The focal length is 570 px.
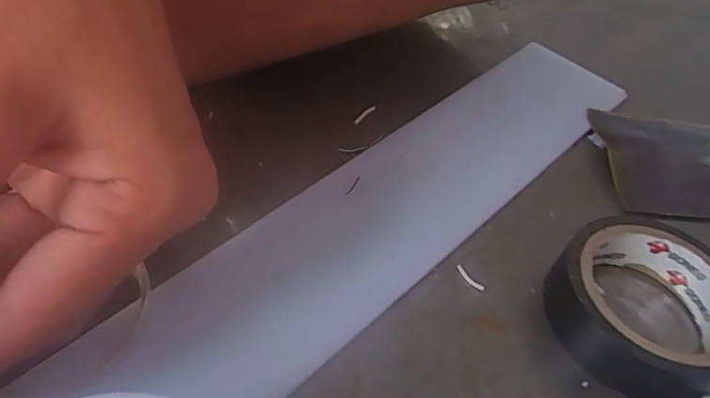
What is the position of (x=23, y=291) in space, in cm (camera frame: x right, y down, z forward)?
(-6.9, 1.9, 11.4)

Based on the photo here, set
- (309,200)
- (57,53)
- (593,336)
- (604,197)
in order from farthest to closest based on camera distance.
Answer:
(604,197)
(309,200)
(593,336)
(57,53)

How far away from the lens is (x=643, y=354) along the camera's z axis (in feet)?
0.53

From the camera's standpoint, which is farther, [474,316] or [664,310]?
[664,310]

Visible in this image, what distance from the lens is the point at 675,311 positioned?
0.653ft

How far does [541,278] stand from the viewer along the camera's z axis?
0.19 meters

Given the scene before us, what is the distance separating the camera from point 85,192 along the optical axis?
0.388 ft

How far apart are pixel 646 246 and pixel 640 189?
1.58 inches

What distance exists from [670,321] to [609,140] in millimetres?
74

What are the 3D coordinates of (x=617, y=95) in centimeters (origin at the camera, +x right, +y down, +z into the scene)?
(11.4, -4.5, 26.1)

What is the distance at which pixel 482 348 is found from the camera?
0.17 m

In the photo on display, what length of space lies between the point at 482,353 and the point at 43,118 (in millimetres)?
132

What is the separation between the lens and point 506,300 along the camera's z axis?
0.19m

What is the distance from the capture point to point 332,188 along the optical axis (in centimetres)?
20.1

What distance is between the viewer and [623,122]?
24.8 cm

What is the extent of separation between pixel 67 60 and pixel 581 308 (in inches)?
5.83

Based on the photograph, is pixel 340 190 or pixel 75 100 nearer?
pixel 75 100

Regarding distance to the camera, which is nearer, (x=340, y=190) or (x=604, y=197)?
(x=340, y=190)

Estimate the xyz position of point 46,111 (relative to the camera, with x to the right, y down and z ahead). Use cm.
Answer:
(-6.0, -1.7, 10.7)

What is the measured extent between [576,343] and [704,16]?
0.23 metres

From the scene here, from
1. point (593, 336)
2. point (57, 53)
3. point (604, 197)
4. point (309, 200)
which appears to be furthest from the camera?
point (604, 197)

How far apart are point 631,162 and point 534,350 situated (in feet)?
0.32

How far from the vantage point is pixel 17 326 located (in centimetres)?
11.4
